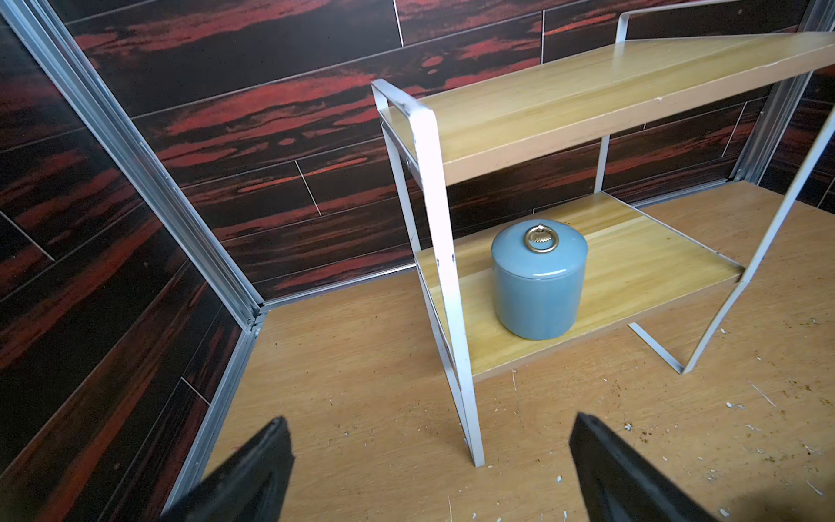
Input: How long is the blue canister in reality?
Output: 96 mm
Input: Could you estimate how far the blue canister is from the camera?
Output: 216 mm
